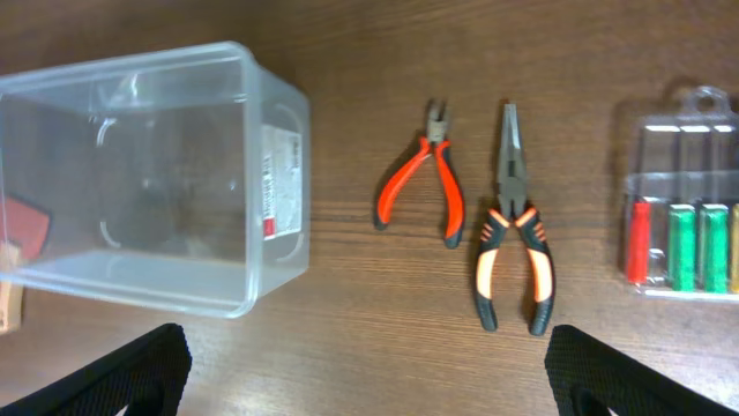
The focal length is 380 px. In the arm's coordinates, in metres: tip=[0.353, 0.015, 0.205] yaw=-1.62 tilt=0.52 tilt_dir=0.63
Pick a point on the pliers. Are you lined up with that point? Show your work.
Pliers: pixel (516, 213)
Where the gripper would land: (459, 245)
Gap right in the image: about 0.041 m
Gap up in the image: about 0.026 m
Image right, in the arm's axes = (cos(yaw), sin(yaw)) = (cos(-1.62), sin(-1.62)) = (-0.049, -0.999)
Image up, in the arm's axes = (-sin(yaw), cos(yaw)) = (0.999, -0.049)
Move = gap right * image right + gap up * image up = 0.041 * (-0.049, -0.999) + 0.026 * (0.999, -0.049) = (0.024, -0.042) m
Target = tip + move = (0.353, 0.015) + (0.024, -0.042) = (0.377, -0.027) m
Length of the move = sqrt(0.024^2 + (-0.042)^2) = 0.048 m
Lined up (within 0.02 m)? 0.048 >= 0.02, so no
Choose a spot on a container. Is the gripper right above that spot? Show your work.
Container: pixel (155, 143)
Where the gripper would land: (459, 245)
Gap right in the image: about -0.325 m
Gap up in the image: about 0.091 m
Image right, in the arm's axes = (cos(yaw), sin(yaw)) = (cos(-1.62), sin(-1.62)) = (-0.049, -0.999)
Image up, in the arm's axes = (-sin(yaw), cos(yaw)) = (0.999, -0.049)
Move = gap right * image right + gap up * image up = -0.325 * (-0.049, -0.999) + 0.091 * (0.999, -0.049) = (0.107, 0.320) m
Target = tip + move = (0.353, 0.015) + (0.107, 0.320) = (0.460, 0.335) m
Length of the move = sqrt(0.107^2 + 0.320^2) = 0.337 m
Lined up (within 0.02 m)? 0.337 >= 0.02, so no
